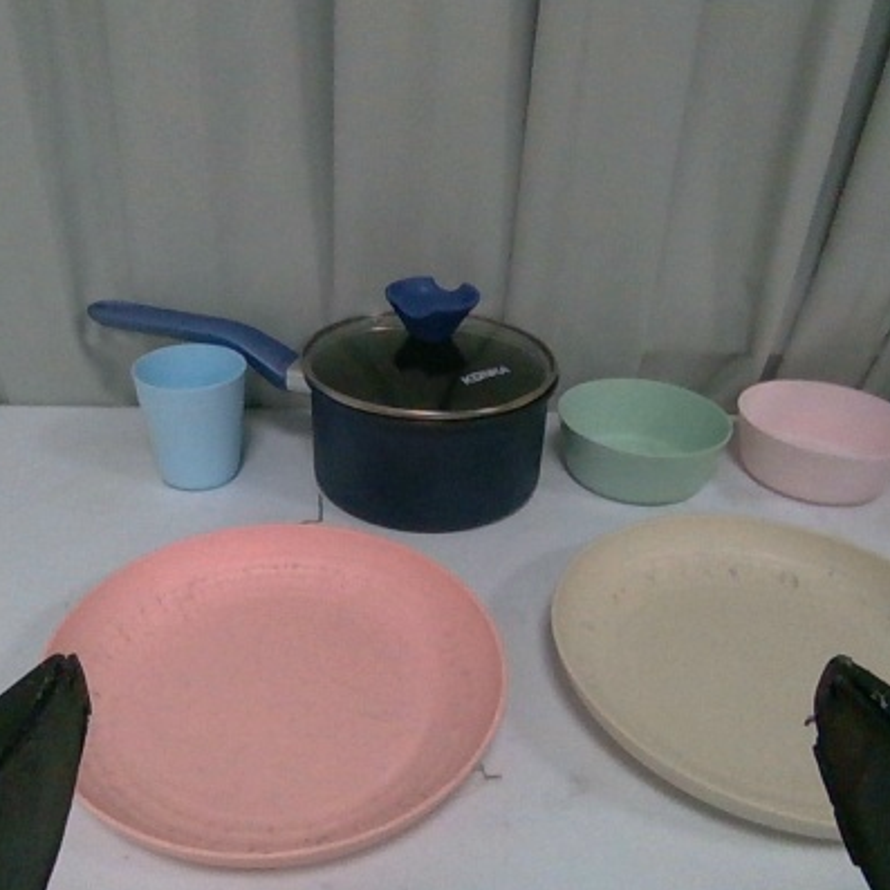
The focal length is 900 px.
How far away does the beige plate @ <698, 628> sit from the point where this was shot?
approximately 19.3 in
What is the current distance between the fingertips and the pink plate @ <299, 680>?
approximately 14.6 in
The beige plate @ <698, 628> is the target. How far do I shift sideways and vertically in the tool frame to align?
right: 7.2 in; down: 9.8 in
